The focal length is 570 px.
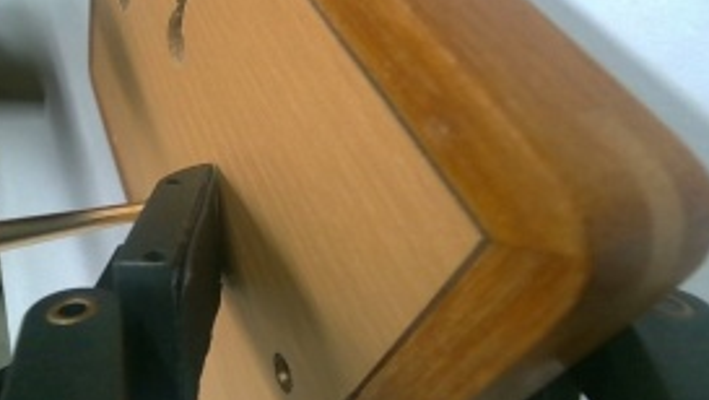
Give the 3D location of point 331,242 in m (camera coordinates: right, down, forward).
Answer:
(-0.003, 0.005, 0.071)

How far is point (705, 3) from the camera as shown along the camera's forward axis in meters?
0.139

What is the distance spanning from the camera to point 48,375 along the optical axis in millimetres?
57

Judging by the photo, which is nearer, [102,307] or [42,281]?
[102,307]

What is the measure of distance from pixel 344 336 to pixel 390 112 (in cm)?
3.0

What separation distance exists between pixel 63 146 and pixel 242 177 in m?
0.164

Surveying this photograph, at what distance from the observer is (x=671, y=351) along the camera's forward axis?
0.221 feet

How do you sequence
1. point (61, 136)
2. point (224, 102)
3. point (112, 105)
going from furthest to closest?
point (61, 136), point (112, 105), point (224, 102)

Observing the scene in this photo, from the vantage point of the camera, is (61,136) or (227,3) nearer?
(227,3)

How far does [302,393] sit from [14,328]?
16.8cm

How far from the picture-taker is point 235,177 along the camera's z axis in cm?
9.3

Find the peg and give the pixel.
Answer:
(63, 222)

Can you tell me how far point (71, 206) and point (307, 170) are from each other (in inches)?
6.55

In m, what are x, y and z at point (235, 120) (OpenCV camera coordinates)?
(-0.019, -0.013, 0.089)

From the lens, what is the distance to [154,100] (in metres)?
0.147

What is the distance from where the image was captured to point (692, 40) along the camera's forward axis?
0.137 metres

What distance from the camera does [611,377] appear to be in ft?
0.233

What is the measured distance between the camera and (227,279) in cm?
10.5
